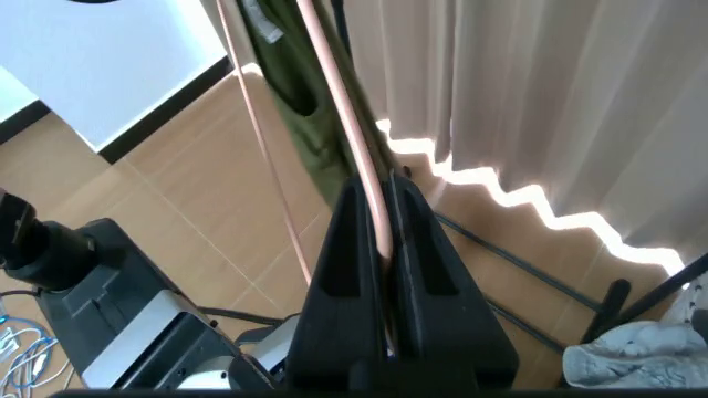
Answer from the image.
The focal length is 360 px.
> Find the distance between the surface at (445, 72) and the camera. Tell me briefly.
That's 962 millimeters.
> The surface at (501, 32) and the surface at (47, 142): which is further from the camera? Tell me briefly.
The farther one is the surface at (47, 142).
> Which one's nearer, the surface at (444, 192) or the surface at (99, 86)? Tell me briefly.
The surface at (444, 192) is in front.
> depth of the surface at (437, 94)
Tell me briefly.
Roughly 1047 millimeters from the viewpoint.
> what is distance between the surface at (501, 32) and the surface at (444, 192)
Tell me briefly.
525 millimeters or so.
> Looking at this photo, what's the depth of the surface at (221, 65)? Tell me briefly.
It's 1805 millimeters away.
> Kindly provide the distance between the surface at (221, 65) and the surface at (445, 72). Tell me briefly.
approx 1289 millimeters
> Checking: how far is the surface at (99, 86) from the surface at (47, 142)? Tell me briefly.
roughly 678 millimeters
